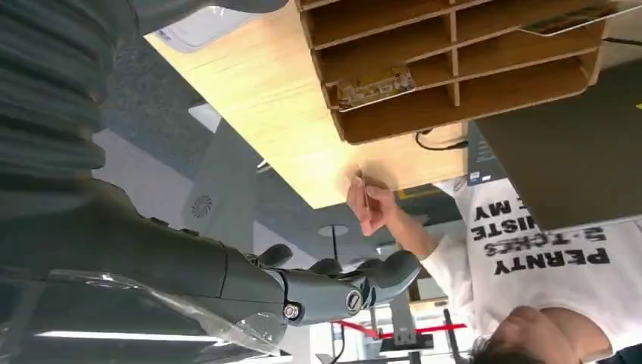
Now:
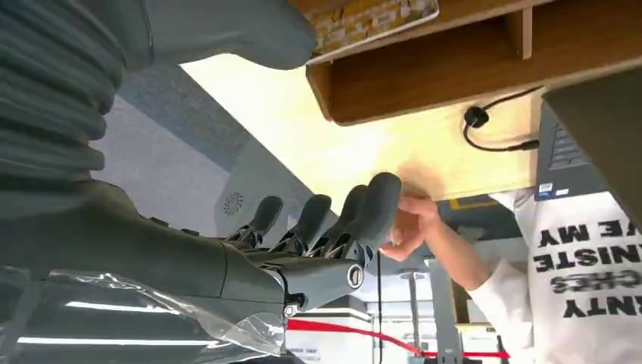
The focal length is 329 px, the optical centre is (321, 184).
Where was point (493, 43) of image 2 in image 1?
[439, 95]
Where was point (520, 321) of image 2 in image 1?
[462, 280]
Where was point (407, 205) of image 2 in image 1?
[374, 192]
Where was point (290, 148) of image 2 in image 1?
[280, 154]
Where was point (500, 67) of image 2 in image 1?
[443, 109]
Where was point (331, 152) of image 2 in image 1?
[314, 156]
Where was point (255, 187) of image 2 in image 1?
[223, 189]
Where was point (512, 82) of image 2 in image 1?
[450, 119]
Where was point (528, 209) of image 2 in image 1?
[465, 192]
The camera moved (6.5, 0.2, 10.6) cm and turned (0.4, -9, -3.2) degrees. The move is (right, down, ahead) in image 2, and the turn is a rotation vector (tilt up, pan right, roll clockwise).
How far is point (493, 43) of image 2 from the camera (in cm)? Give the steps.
In image 1: (439, 95)
Lens distortion: small
With the camera's turn undone = (439, 95) rotated by (-0.4, 9, 3.2) degrees = (506, 100)
Shift in y = 100 - 43 = 57 px
Pixels from centre = 100 - 184 = -84 px
Depth = (focal length * move down - pixels from centre * move ahead) / shift = (329 * 0.2 - (-84) * 10.6) / 57 = (65.8 - (-890.4)) / 57 = 956.2 / 57 = 16.8 cm
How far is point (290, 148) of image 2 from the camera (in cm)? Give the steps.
In image 1: (280, 154)
Lens distortion: small
With the camera's turn undone = (280, 154) rotated by (-0.4, 9, 3.2) degrees = (334, 156)
Shift in x = 334 - 290 = 44 px
Pixels from centre = 334 - 321 = 13 px
Depth = (focal length * move right - pixels from centre * move ahead) / shift = (329 * 6.5 - 13 * 10.6) / 44 = (2138.5 - 137.8) / 44 = 2000.7 / 44 = 45.5 cm
